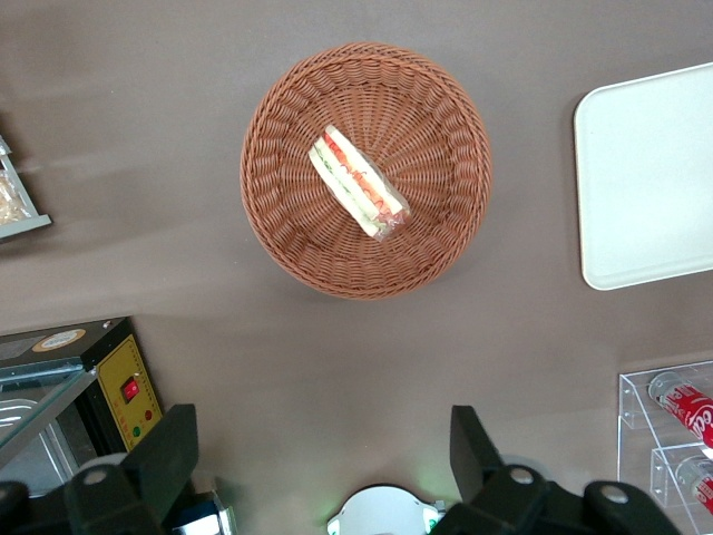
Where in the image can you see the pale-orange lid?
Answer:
No pale-orange lid in view, so I can't say.
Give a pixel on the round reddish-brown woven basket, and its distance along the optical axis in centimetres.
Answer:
(280, 234), 55 centimetres
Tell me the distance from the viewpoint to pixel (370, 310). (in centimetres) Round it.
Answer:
The photo places pixel (370, 310) at a depth of 62 centimetres.
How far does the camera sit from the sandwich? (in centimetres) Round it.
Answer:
From where the picture was taken, the sandwich is about 46 centimetres away.
